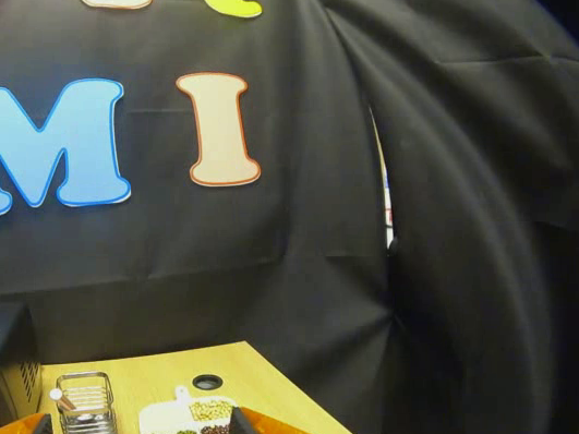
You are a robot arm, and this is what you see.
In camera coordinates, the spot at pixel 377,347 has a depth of 849 millimeters.
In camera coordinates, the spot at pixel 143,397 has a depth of 441 millimeters.
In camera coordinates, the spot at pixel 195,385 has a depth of 495 millimeters.
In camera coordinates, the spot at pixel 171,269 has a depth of 658 millimeters.
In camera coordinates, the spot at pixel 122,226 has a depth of 609 millimeters.
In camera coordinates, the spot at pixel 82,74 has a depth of 582 millimeters.
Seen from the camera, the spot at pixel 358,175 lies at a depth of 864 millimeters.
